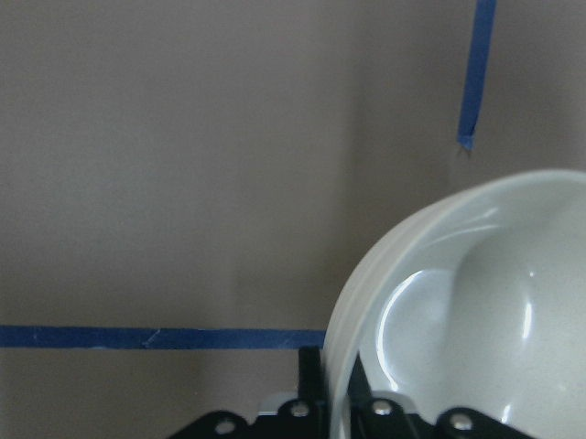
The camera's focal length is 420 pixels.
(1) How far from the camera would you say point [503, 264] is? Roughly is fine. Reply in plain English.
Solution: It's 202 mm away.
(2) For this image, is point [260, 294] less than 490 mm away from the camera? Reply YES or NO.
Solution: YES
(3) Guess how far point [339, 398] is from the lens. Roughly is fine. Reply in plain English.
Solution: 127 mm from the camera.
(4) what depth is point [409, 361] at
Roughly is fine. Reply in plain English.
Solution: Estimated at 207 mm.
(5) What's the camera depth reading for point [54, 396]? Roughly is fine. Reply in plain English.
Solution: Close to 188 mm.
